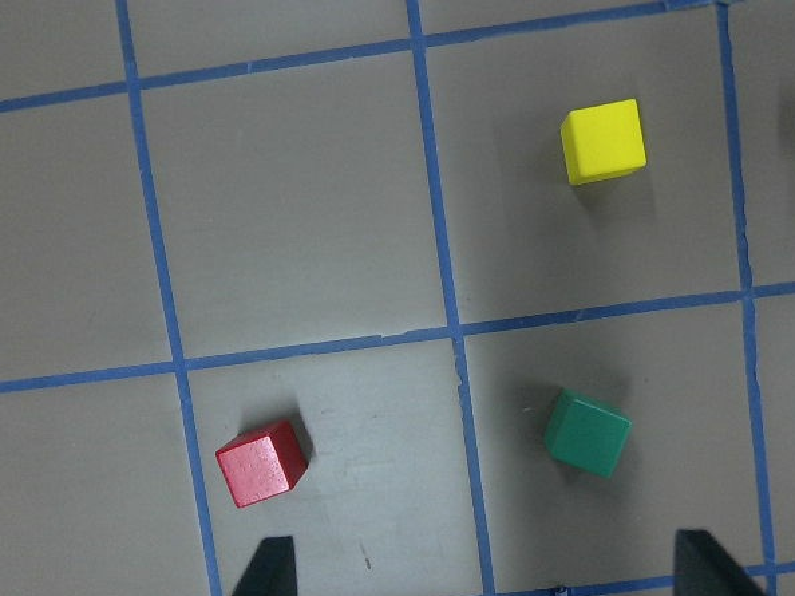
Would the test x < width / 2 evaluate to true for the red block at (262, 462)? yes
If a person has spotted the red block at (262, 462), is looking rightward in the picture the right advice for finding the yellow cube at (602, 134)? yes
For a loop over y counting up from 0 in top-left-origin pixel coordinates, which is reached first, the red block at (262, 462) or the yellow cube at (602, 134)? the yellow cube
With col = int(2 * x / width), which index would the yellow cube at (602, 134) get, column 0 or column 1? column 1
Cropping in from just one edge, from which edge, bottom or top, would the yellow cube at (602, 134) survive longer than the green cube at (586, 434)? bottom
